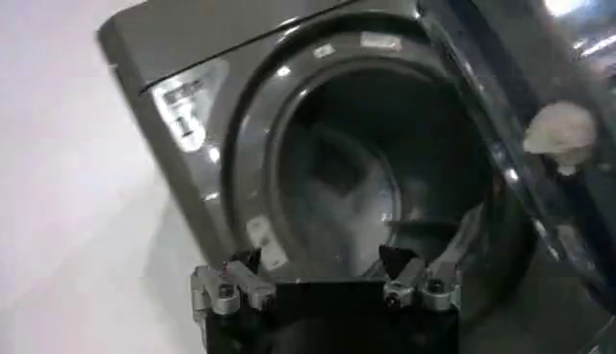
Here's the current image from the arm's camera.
camera-to-point at (166, 132) distance: 47 centimetres
camera range to the point at (170, 170): 47 centimetres
the point at (154, 124) distance to camera: 48 centimetres
the point at (230, 139) depth estimate: 48 centimetres
